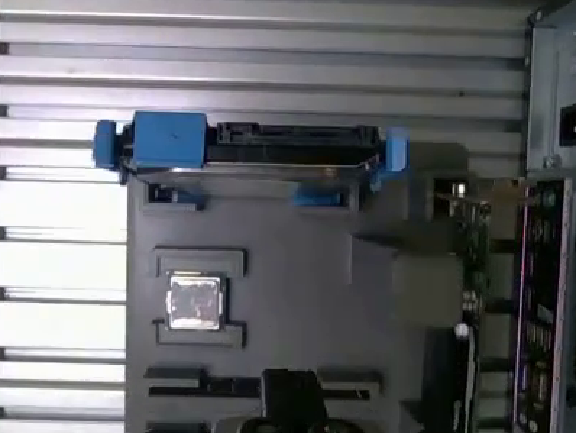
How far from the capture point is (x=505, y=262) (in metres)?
0.386

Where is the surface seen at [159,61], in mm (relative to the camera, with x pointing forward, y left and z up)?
(364, 82, 99)

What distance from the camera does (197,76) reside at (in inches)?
14.41

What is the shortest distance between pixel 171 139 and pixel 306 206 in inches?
6.32

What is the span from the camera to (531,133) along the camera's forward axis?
376mm

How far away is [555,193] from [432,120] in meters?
0.087

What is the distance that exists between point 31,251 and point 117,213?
0.203 ft

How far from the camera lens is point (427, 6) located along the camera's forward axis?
37.8 centimetres

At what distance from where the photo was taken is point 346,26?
37.5 cm

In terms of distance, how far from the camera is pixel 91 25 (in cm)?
36.0

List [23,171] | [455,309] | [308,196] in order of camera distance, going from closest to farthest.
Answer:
1. [455,309]
2. [308,196]
3. [23,171]

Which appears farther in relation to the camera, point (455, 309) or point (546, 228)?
point (546, 228)

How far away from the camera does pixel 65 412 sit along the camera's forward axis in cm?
36.3

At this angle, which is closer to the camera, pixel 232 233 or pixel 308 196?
pixel 308 196

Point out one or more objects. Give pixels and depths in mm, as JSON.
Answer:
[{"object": "small square chip", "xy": [194, 304], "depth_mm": 350}, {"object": "blue bracket", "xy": [170, 141], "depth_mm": 209}]

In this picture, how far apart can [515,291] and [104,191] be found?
0.276 m

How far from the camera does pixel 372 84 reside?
37.6 cm

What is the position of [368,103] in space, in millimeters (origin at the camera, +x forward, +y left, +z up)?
(375, -51, 73)
